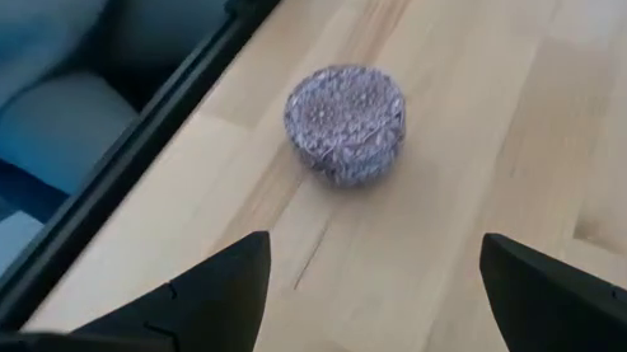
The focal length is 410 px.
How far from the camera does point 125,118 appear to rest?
531 millimetres

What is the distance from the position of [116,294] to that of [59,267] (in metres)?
0.040

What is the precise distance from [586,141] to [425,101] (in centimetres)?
9.2

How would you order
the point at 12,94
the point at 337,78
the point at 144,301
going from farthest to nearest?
the point at 12,94 > the point at 337,78 > the point at 144,301

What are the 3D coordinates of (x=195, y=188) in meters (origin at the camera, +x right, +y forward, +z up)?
(-0.068, 0.245, -0.007)

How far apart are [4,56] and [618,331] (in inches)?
25.23

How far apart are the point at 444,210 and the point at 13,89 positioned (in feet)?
1.854

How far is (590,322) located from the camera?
6.3 centimetres

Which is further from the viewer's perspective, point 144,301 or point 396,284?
point 396,284

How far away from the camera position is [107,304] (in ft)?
0.719

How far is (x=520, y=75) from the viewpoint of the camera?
0.808 feet

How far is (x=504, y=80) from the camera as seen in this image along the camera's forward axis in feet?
0.810

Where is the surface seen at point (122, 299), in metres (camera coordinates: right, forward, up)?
(-0.098, 0.219, -0.064)

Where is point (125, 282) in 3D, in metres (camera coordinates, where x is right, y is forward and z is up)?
(-0.099, 0.223, -0.056)

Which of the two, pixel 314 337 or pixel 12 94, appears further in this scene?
pixel 12 94

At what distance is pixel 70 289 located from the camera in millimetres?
227

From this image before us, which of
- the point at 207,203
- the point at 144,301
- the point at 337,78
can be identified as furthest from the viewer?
the point at 207,203

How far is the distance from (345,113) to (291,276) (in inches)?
3.38

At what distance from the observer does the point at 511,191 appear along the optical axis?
0.211 m

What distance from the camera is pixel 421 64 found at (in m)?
0.263

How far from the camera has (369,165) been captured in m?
0.199

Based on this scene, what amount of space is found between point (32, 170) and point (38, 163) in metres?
0.023
